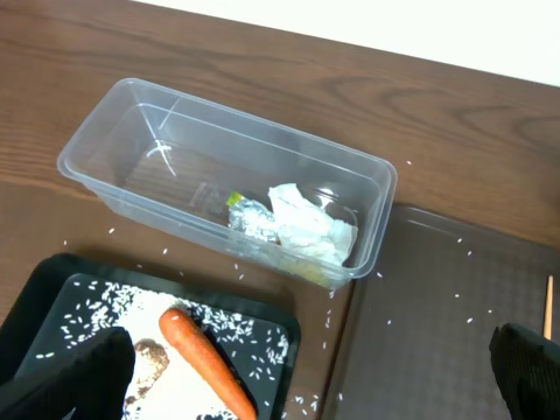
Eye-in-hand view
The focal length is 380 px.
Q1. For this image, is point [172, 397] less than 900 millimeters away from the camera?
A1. yes

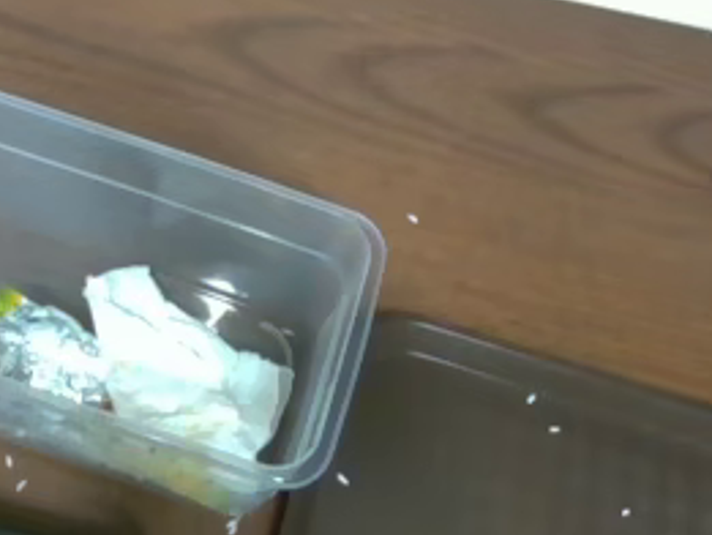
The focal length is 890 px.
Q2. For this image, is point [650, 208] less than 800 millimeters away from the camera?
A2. yes

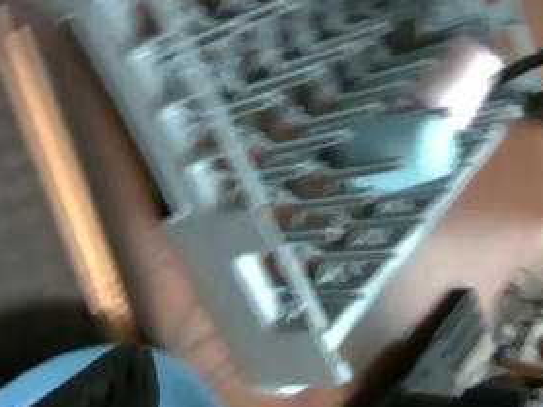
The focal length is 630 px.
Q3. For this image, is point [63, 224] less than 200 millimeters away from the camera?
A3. no

